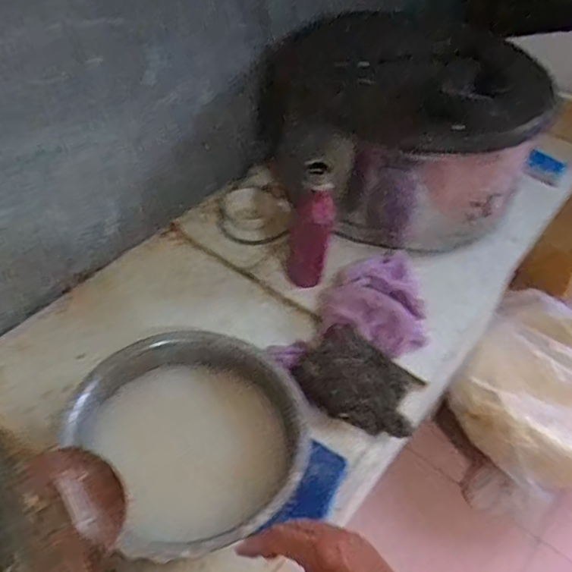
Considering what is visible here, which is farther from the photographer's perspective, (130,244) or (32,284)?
(130,244)

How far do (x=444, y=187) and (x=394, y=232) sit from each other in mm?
146

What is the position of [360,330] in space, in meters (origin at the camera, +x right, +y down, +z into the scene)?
(0.129, 0.077, 1.020)

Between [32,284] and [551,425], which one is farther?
[551,425]

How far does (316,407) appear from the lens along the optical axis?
3.077 ft

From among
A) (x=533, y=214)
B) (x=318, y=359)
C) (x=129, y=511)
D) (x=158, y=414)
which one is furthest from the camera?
(x=533, y=214)

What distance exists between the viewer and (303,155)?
1.268 metres

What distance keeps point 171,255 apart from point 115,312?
0.164 metres

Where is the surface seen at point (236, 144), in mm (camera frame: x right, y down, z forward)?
(-104, -296, 1236)

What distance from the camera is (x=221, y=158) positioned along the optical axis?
48.50 inches

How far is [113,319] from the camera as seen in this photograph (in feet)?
3.583

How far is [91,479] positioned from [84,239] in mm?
497

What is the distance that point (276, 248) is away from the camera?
1.174 meters

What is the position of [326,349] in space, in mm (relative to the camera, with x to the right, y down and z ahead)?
(70, 110, 1023)

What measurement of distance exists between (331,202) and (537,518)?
94.7 centimetres

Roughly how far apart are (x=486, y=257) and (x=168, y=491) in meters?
0.839

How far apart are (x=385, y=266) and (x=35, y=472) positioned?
0.737m

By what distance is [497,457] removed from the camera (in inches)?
54.26

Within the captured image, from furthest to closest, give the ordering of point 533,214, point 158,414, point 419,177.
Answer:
point 533,214
point 419,177
point 158,414

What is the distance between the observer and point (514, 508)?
1415mm

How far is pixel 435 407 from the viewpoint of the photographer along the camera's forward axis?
4.753ft

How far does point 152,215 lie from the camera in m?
1.196

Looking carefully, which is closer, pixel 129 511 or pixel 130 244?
pixel 129 511
